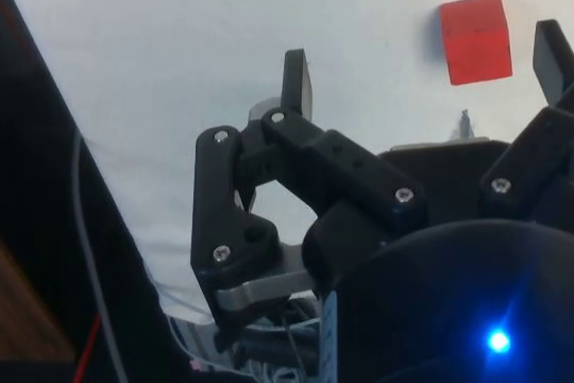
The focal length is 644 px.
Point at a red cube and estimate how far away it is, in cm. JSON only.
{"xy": [475, 36], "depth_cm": 49.2}
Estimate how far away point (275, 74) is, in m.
0.589
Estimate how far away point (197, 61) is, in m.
0.583
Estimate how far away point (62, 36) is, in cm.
57.3
